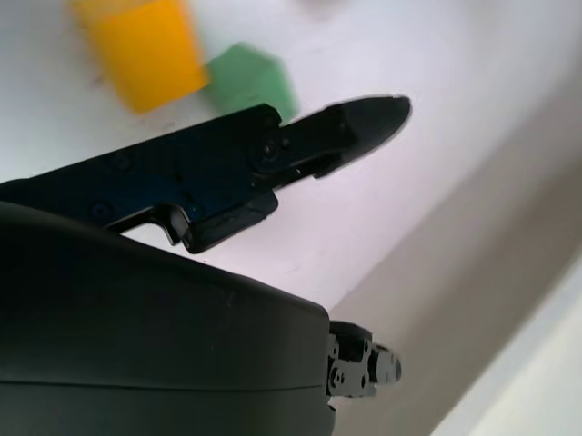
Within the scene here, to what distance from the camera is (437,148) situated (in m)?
0.617

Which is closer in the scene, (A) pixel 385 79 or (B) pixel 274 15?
(B) pixel 274 15

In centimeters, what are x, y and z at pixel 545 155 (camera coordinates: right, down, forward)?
(58.3, -15.0, 83.7)

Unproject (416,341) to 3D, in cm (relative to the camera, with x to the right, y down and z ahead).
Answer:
(23.7, 24.7, 71.3)

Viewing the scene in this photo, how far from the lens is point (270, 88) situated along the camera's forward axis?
24.6 centimetres

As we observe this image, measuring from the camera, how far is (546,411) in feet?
2.104

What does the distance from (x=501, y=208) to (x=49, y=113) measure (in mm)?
840

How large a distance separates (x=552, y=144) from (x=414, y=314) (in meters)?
0.534

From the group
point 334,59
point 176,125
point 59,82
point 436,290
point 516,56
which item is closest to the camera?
point 59,82

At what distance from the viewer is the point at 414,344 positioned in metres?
0.711

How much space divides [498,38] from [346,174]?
1.053 ft

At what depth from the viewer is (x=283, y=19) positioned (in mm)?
279

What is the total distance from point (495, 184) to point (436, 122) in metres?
0.341

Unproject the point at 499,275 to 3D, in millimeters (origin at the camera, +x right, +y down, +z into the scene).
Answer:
(428, 121, 755)

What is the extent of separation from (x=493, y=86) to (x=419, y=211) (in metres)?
0.262

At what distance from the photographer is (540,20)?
58.7 cm

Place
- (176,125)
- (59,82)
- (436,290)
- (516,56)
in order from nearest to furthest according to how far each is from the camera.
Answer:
(59,82), (176,125), (516,56), (436,290)

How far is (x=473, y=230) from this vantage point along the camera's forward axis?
0.781 meters

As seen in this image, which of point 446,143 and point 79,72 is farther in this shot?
point 446,143

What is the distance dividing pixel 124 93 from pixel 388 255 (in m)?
0.656

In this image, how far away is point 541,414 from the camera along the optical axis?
2.105 feet

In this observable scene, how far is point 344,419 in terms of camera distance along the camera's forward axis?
674 millimetres

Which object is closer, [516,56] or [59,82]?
[59,82]
